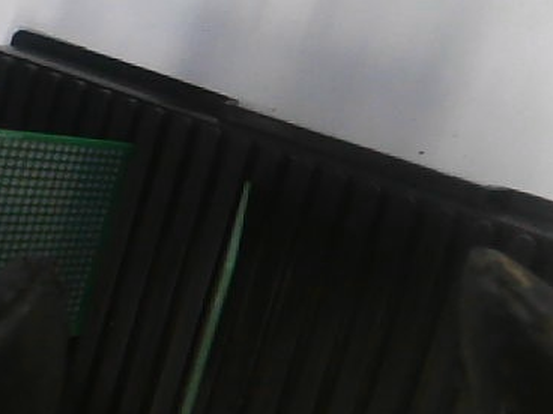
distance from the surface at (302, 413) to the surface at (293, 279): 1.3 in.
sensor-to-surface at (191, 285) distance: 8.1 in.
the surface at (278, 275) distance to camera: 7.7 in.
sensor-to-surface at (459, 12) distance: 8.5 in.
distance camera to the surface at (293, 279): 7.7 in.
